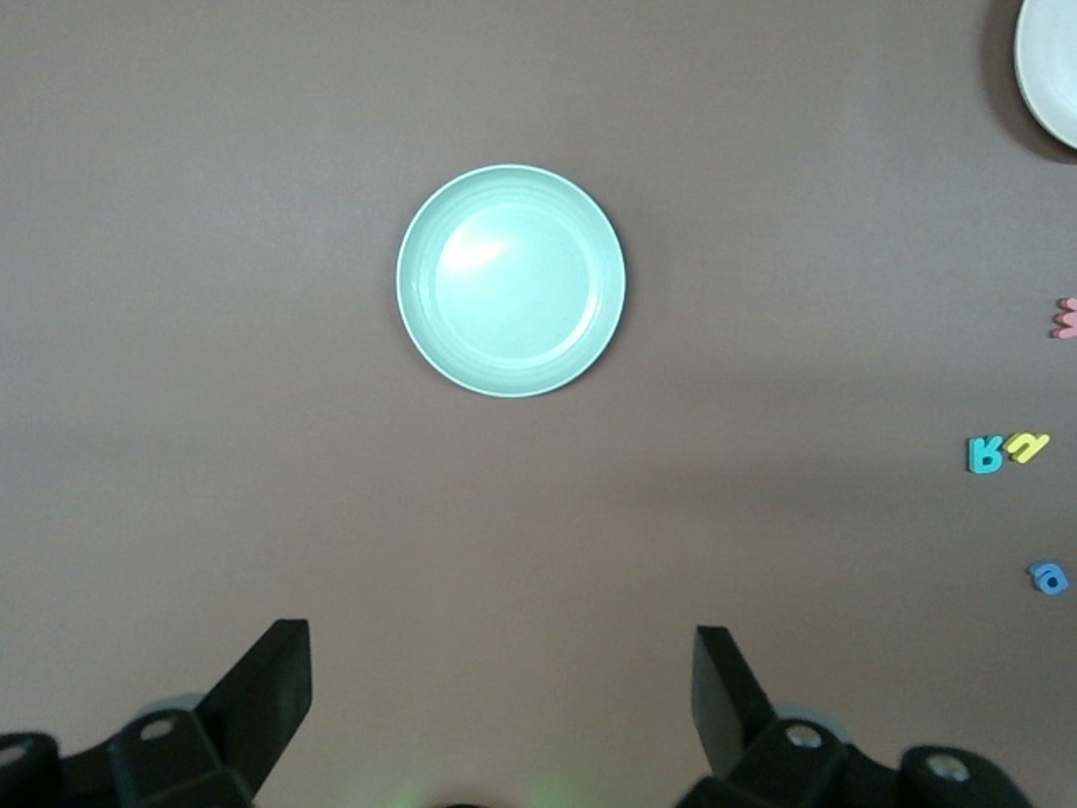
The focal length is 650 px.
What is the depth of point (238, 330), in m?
0.607
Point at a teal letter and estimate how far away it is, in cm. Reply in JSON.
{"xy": [985, 458], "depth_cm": 60.5}
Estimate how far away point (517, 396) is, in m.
0.584
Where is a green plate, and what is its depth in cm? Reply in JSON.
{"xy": [510, 268], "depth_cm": 58.5}
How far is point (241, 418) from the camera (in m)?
0.623
